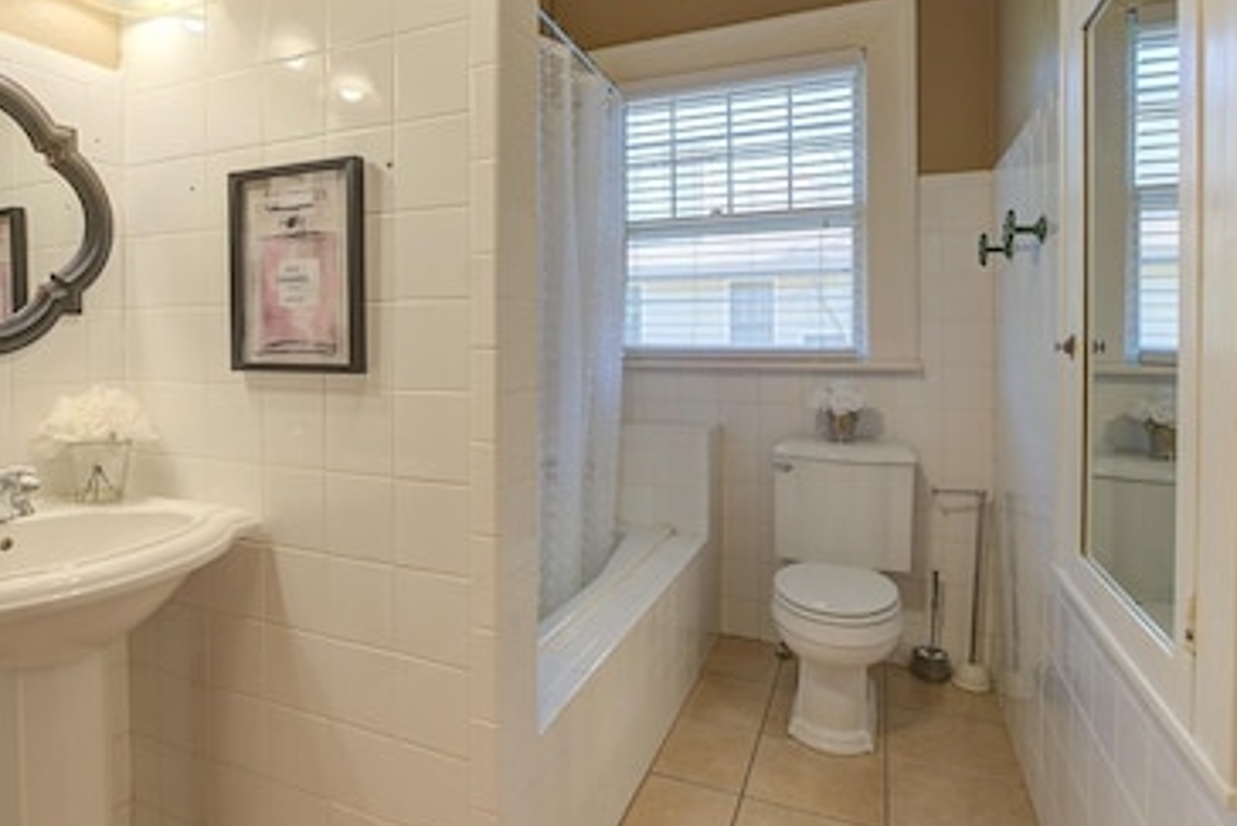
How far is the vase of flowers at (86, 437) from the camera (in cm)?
153.3
